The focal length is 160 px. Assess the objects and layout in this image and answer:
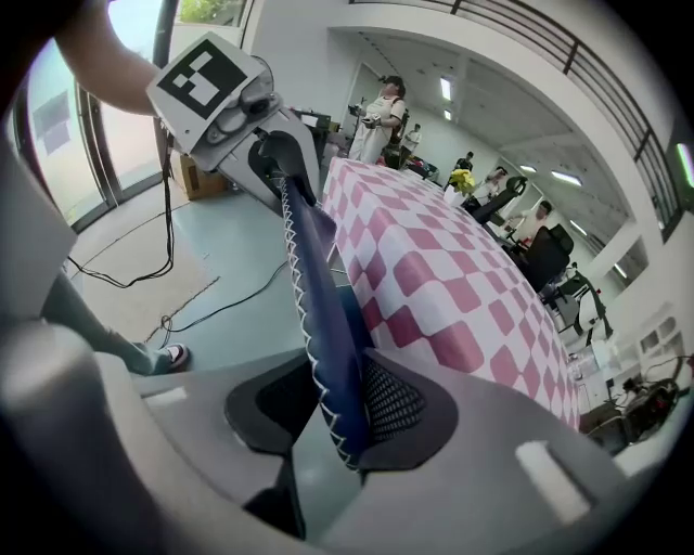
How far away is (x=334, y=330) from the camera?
10.2 centimetres

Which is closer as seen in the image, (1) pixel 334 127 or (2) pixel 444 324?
(2) pixel 444 324

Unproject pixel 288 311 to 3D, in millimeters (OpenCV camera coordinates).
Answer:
(-328, 232, 895)

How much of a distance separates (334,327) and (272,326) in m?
0.851

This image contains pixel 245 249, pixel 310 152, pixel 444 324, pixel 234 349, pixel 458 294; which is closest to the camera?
pixel 310 152

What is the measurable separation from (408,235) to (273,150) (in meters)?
0.268

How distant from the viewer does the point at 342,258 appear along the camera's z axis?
0.549 m

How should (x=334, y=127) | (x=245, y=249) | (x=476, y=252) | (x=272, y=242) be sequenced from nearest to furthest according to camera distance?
(x=476, y=252) < (x=245, y=249) < (x=272, y=242) < (x=334, y=127)

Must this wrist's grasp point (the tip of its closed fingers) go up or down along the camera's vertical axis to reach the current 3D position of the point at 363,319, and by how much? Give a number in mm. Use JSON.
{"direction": "down", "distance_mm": 79}

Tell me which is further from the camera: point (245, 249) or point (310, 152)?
point (245, 249)

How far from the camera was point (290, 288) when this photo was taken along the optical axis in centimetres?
98.5

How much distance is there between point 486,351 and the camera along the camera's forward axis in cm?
18.3

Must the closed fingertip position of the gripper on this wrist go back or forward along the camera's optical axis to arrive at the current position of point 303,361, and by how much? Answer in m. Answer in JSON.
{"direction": "back", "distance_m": 0.021}

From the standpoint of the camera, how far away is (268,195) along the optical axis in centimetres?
15.2

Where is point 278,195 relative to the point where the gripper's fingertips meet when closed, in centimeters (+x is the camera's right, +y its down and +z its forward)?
(-6.6, -13.5, 5.3)

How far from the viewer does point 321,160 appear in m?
2.315

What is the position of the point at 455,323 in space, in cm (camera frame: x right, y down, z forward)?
(15.9, 7.6, 20.5)

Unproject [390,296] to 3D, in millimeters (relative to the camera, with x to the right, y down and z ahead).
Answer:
(90, 51, 319)

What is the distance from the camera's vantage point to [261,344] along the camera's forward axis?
0.739 meters

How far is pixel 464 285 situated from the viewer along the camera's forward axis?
26.4 centimetres

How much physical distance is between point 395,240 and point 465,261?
0.182 meters

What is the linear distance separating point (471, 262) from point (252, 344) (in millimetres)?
949

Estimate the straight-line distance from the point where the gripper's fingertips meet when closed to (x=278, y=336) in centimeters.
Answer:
82.2

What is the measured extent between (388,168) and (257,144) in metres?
0.672

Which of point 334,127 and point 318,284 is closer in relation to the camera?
point 318,284

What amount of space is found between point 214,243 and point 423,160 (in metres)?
7.293

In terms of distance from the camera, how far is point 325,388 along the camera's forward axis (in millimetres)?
81
